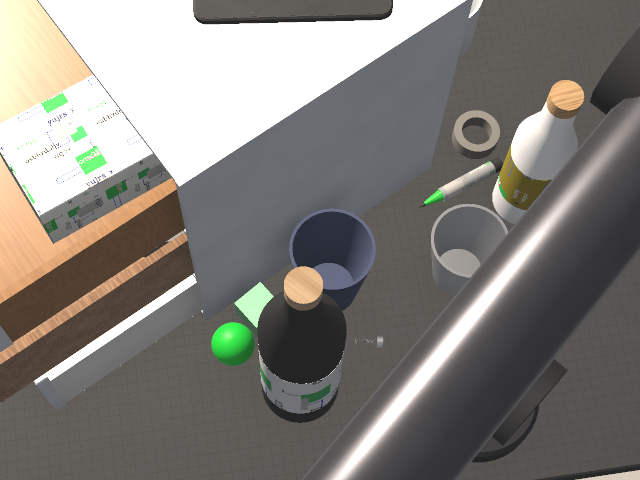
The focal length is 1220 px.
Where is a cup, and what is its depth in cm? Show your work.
Position in the image: (463, 243)
Edge pixels: (433, 272), (486, 208)
Apparent size = sqrt((486 - 433)^2 + (272 - 208)^2) = 83 px
Physical size: about 8.1 cm
Distance from the camera = focal length * physical size / apparent size = 1220 * 8.1 / 83 = 119.1 cm
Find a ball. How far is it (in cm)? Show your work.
Position in the image: (233, 344)
Edge pixels: (223, 363), (242, 325)
Apparent size = sqrt((242 - 223)^2 + (363 - 325)^2) = 42 px
Physical size: about 4.2 cm
Distance from the camera = focal length * physical size / apparent size = 1220 * 4.2 / 42 = 122.0 cm
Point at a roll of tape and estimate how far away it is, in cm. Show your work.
Position in the image: (478, 121)
Edge pixels: (468, 157), (483, 111)
Apparent size = sqrt((483 - 468)^2 + (157 - 111)^2) = 48 px
Physical size: about 5.4 cm
Distance from the camera = focal length * physical size / apparent size = 1220 * 5.4 / 48 = 137.2 cm
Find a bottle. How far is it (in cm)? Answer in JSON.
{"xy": [538, 151], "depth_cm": 113.5}
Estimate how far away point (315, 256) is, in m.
1.231
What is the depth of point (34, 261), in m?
1.009
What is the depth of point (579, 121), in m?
1.323
